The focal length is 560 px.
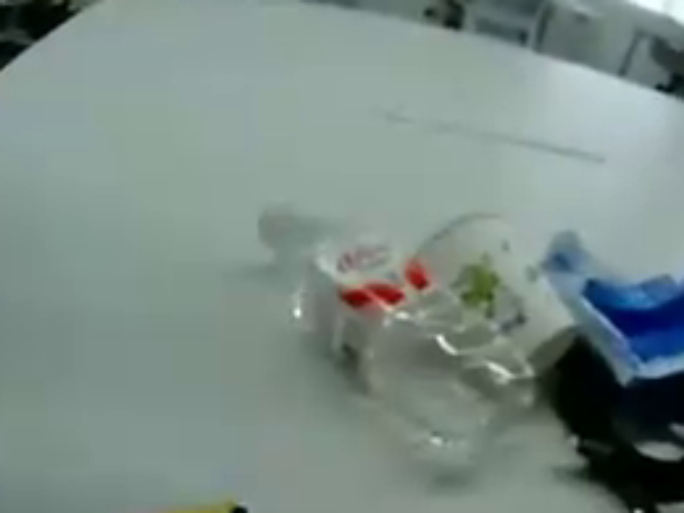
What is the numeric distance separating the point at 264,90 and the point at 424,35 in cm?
53.1

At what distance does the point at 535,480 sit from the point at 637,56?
3448 millimetres

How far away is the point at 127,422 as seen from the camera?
0.231 m

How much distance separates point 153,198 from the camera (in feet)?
1.237

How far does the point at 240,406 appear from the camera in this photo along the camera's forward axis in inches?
9.88

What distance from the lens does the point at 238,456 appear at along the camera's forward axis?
0.229 meters

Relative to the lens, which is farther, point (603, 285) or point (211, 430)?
point (603, 285)

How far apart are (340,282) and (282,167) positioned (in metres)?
0.212

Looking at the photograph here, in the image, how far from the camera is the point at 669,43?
2741mm

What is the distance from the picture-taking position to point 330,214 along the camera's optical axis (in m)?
0.403

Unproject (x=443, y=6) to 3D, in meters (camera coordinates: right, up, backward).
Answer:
(0.556, 1.540, -3.159)

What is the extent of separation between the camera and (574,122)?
0.751 metres

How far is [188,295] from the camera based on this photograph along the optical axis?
30.6 centimetres

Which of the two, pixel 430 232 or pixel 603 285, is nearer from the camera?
pixel 603 285

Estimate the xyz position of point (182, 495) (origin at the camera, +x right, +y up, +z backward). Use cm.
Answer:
(-6.9, -9.4, -20.7)

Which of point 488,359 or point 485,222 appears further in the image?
point 485,222

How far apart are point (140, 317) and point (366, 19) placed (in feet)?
2.903

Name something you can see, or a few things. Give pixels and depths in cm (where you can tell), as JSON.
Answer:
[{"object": "coiled black cable", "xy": [651, 430]}, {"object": "clear plastic bottle", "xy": [398, 314]}, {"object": "blue plastic packet", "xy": [651, 311], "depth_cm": 28.7}, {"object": "white bench", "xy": [111, 206], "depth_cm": 36.2}]
